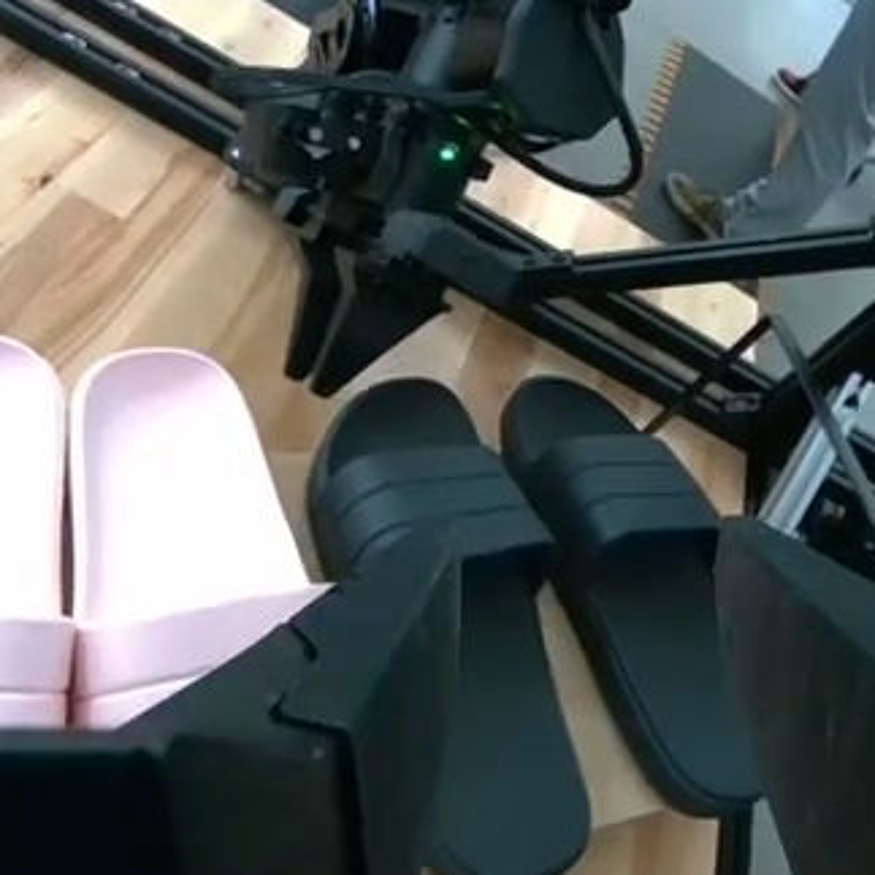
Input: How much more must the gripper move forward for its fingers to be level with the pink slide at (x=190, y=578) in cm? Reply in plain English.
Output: Estimated 20.8 cm.
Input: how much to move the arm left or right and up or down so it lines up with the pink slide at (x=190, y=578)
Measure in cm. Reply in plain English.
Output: About 14.5 cm left and 12.7 cm down.
